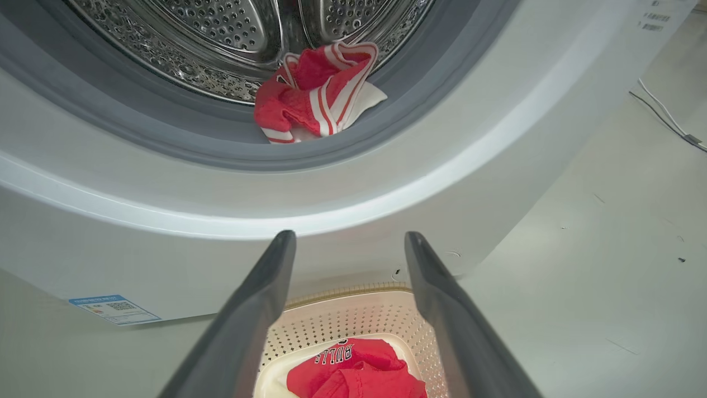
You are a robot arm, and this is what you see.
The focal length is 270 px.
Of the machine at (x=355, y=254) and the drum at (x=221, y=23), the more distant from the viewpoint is the drum.
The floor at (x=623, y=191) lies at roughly 72 centimetres from the camera.
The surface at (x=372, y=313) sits 36 centimetres from the camera.
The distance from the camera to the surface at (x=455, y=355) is 6 centimetres.
